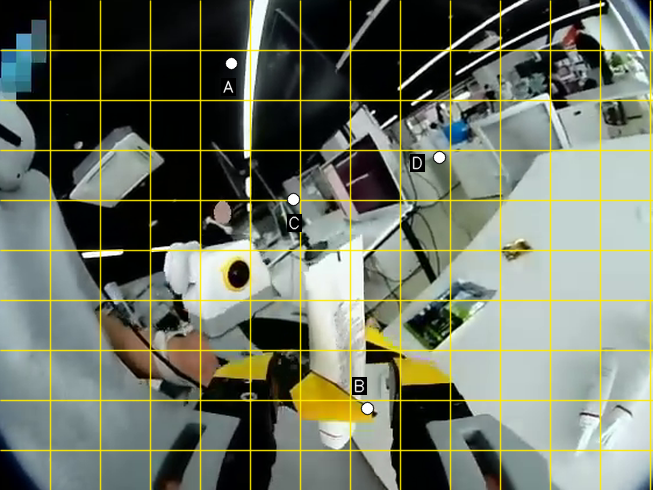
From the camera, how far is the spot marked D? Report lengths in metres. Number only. 3.29
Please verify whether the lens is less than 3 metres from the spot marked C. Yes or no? no
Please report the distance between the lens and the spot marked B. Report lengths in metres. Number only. 0.12
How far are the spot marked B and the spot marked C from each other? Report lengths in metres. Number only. 5.24
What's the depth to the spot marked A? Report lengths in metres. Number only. 1.88
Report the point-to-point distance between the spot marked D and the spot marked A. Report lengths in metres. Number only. 3.09
